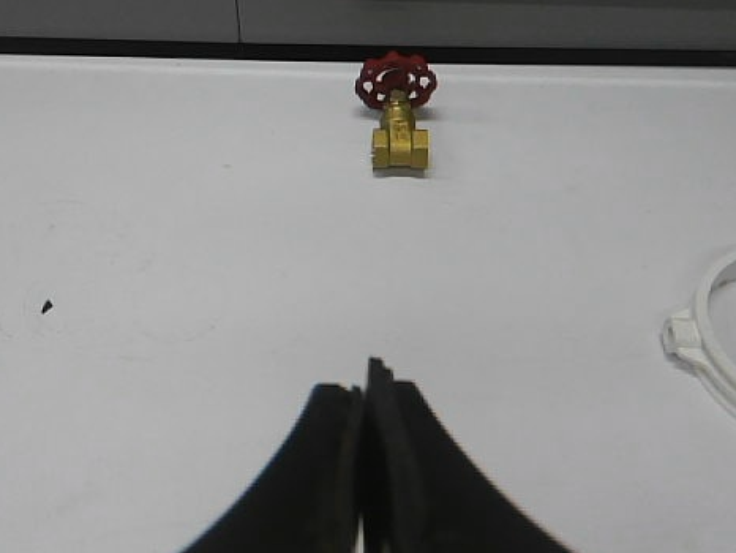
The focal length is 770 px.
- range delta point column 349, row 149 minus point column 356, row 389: 36.4 cm
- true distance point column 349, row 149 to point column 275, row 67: 10.4 cm
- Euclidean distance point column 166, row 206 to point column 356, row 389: 34.7 cm
